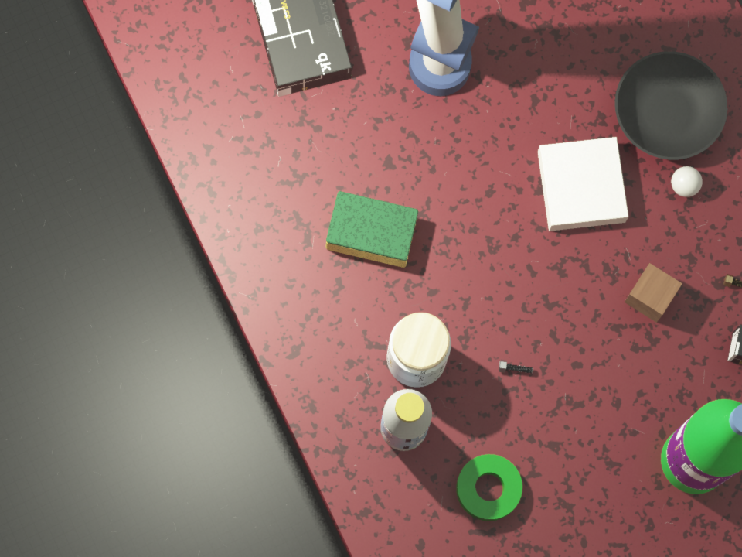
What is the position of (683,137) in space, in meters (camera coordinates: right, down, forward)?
(0.360, -0.162, 2.511)

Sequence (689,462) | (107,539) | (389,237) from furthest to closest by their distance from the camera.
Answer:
(107,539)
(389,237)
(689,462)

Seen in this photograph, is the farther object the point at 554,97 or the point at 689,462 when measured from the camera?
the point at 554,97

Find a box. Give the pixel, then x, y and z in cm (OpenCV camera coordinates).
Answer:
(583, 183), at (24.0, -10.7, 247.1)

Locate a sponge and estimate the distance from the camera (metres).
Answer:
[371, 229], 2.440 metres

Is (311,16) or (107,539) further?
(107,539)

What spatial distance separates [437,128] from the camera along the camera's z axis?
8.233 feet

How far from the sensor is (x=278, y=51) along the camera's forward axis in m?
2.480

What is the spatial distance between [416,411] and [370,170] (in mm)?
337

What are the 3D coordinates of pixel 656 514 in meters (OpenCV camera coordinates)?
(0.317, 0.261, 2.420)

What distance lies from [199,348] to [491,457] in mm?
817

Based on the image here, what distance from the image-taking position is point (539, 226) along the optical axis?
97.94 inches

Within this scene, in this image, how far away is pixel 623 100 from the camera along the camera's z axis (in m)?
2.503

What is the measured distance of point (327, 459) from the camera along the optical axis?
2423 mm

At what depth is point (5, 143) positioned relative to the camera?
318.5 centimetres

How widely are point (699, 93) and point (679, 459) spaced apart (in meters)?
0.451

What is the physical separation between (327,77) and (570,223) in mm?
323

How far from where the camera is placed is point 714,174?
250.7 centimetres

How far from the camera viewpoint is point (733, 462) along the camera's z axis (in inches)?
87.74
